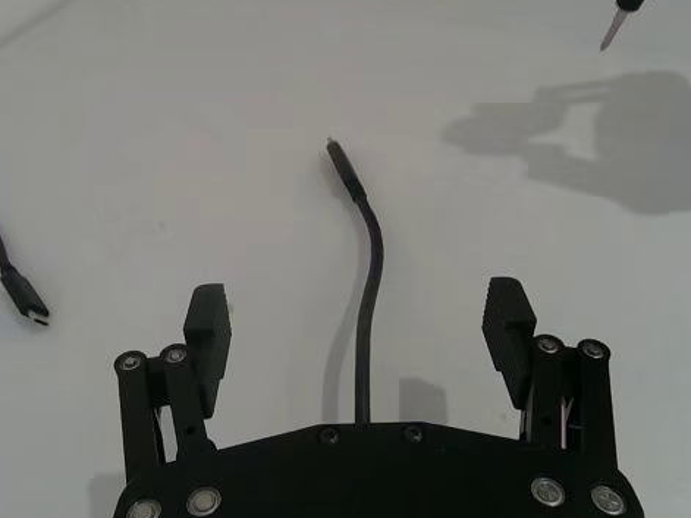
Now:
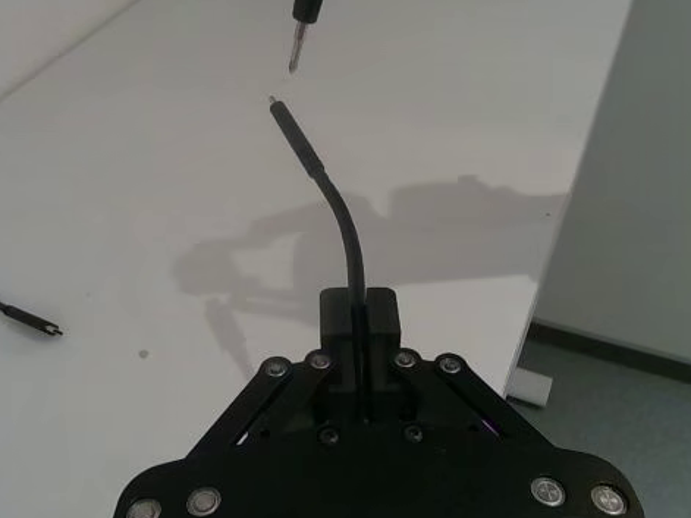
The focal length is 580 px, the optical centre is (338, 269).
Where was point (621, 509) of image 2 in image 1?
on the gripper
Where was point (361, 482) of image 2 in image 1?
on the gripper
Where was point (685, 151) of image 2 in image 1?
out of view
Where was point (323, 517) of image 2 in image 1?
on the gripper
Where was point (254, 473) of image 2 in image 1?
on the gripper
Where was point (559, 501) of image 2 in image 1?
on the gripper
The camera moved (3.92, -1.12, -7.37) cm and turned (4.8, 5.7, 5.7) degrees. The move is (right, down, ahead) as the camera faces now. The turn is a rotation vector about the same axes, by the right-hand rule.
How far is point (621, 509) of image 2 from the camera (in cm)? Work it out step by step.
In image 1: it moves with the camera, so can't triangulate
Depth by eye ≈ 9.7 cm
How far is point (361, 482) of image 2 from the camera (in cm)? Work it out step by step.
In image 1: it moves with the camera, so can't triangulate
Depth by eye ≈ 10.2 cm
